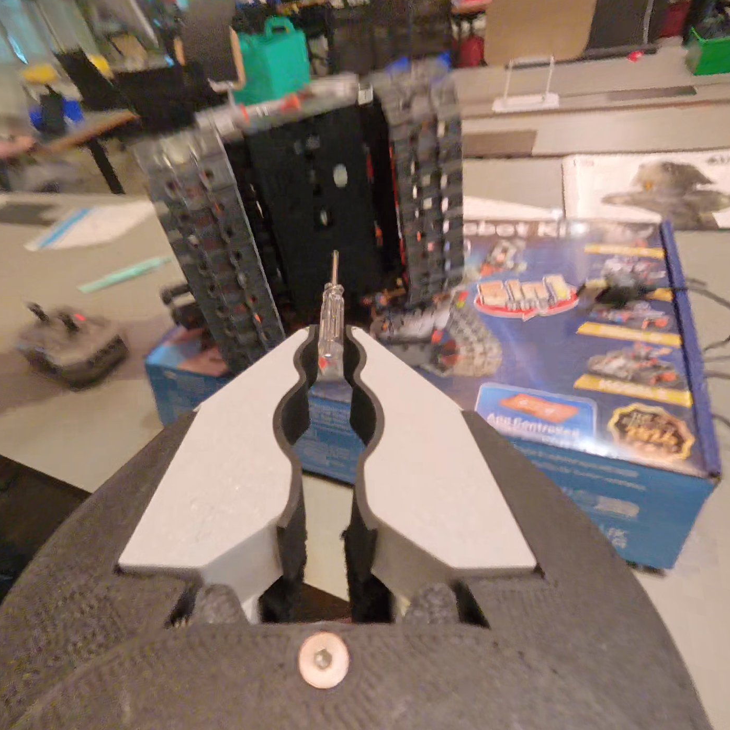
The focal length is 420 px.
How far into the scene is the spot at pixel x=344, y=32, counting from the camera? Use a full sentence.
The camera sees the spot at pixel x=344, y=32 at a depth of 256.8 centimeters.

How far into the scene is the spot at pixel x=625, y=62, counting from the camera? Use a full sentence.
The camera sees the spot at pixel x=625, y=62 at a depth of 191.4 centimeters.

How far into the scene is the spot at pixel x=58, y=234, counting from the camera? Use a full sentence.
The camera sees the spot at pixel x=58, y=234 at a depth of 97.7 centimeters.

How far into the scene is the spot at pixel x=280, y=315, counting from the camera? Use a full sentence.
The camera sees the spot at pixel x=280, y=315 at a depth of 24.7 centimeters.

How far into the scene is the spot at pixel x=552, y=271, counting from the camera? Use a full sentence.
The camera sees the spot at pixel x=552, y=271 at a depth of 29.5 centimeters.

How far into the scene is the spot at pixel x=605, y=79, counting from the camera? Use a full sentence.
The camera sees the spot at pixel x=605, y=79 at a depth of 178.9 centimeters.

